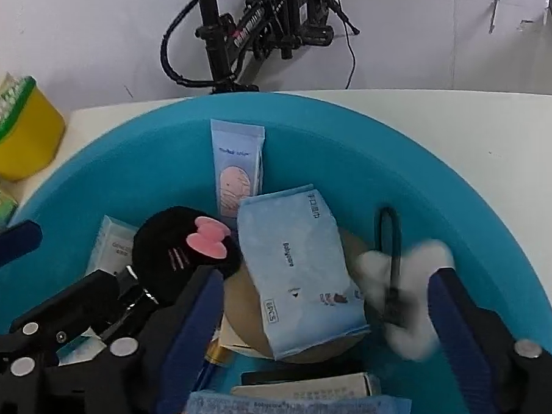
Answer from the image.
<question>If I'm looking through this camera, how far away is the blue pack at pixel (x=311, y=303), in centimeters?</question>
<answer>13.7 cm</answer>
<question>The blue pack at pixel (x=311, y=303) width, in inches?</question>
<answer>1.5 in</answer>
